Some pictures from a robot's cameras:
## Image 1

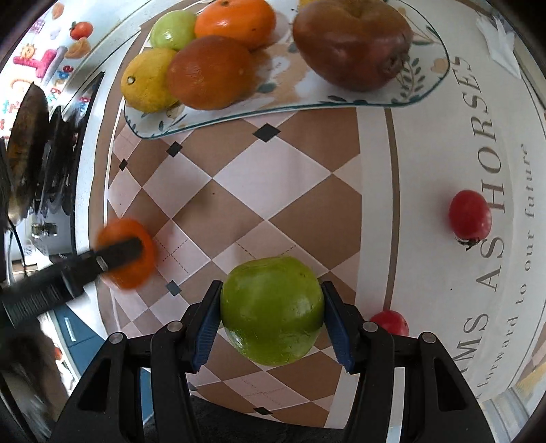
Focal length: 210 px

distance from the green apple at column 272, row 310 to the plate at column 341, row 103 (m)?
0.108
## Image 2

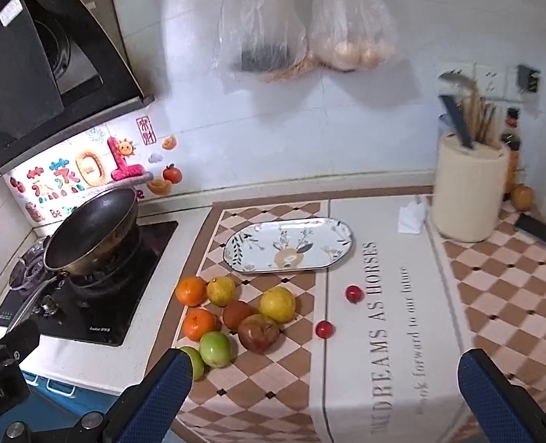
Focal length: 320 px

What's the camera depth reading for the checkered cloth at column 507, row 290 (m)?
0.477
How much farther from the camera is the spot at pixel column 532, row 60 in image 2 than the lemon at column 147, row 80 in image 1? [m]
0.409
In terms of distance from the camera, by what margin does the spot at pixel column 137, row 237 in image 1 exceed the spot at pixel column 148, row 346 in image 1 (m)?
0.073
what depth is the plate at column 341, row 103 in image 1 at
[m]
0.092
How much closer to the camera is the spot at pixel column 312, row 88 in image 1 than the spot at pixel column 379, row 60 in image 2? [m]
0.429
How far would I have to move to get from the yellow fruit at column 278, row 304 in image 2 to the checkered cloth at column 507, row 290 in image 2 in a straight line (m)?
0.439
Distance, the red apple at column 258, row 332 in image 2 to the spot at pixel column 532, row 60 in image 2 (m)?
0.860
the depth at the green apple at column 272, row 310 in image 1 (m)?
0.083
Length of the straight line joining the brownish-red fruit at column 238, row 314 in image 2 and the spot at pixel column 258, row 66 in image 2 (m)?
0.463
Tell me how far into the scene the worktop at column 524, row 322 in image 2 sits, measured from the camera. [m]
0.416
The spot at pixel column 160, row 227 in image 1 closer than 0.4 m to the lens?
yes
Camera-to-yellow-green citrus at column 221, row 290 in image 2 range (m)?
0.596
